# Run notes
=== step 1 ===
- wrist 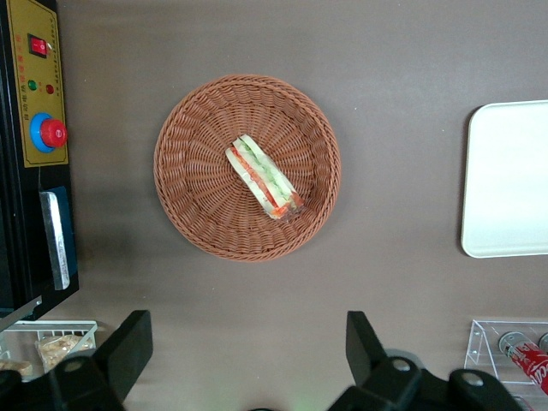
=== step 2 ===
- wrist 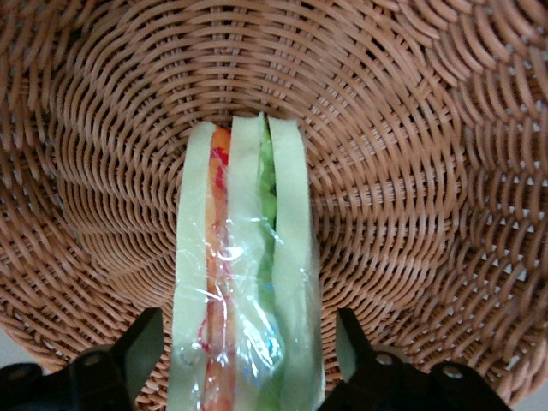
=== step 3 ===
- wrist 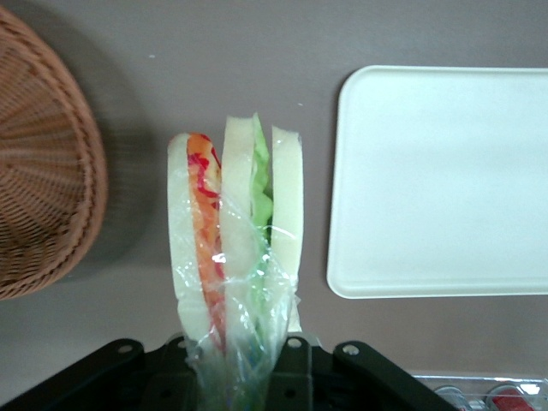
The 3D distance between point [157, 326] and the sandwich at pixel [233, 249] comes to 358 mm.
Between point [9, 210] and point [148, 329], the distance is 207 mm.
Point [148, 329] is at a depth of 425 mm.
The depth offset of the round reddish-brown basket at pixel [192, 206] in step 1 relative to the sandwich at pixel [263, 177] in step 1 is 93 mm.
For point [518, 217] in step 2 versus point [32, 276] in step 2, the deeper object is point [32, 276] in step 2.
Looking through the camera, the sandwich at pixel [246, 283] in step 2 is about 113 mm away.
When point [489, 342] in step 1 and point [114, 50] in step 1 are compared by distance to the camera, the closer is point [114, 50] in step 1.
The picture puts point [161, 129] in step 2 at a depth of 158 mm.
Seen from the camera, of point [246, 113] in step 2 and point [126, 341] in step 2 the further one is point [246, 113] in step 2.
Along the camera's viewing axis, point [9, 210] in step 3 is 348 mm out.
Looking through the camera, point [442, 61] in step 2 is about 127 mm away.
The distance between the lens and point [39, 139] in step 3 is 323 mm.
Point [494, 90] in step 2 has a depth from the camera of 117 mm.
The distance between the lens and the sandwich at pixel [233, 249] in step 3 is 123 mm.
